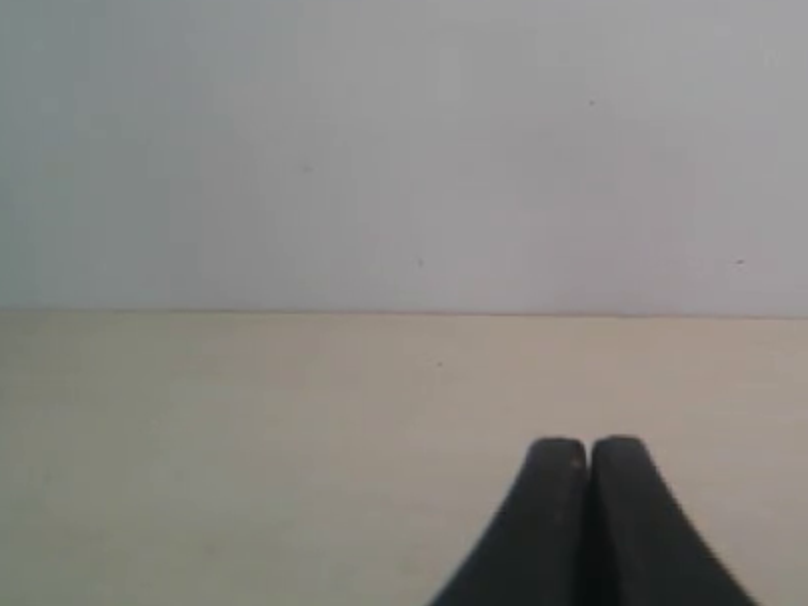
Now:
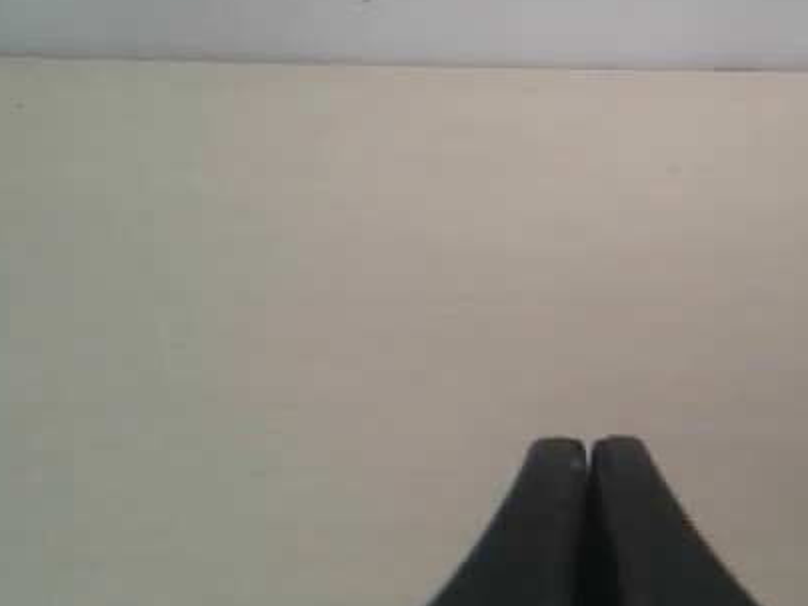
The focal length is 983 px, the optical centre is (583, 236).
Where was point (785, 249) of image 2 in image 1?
out of view
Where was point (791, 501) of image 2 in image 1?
out of view
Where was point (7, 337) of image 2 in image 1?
out of view
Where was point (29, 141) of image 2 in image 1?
[454, 403]
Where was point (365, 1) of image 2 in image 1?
[742, 262]
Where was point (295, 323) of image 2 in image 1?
out of view
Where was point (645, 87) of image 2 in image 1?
out of view
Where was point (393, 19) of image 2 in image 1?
[769, 277]
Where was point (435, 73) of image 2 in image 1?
out of view
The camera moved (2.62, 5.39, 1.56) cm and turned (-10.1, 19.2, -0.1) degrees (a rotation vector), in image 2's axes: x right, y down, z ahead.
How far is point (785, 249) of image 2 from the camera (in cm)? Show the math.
Match in image 1: out of view, so can't triangulate
Depth by eye ≈ 50.9 cm
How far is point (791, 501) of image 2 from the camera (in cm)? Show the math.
Match in image 1: out of view, so can't triangulate
Depth by eye ≈ 36.3 cm
